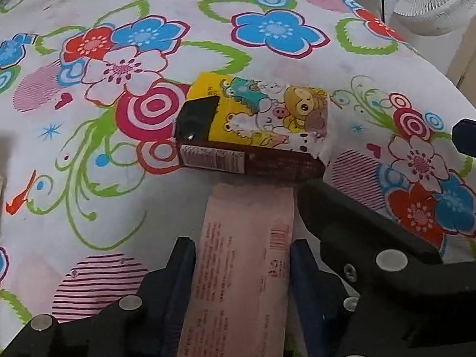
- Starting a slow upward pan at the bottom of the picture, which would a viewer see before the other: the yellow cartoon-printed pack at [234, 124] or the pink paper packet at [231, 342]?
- the pink paper packet
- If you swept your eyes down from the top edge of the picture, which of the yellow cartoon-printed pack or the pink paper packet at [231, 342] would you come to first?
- the yellow cartoon-printed pack
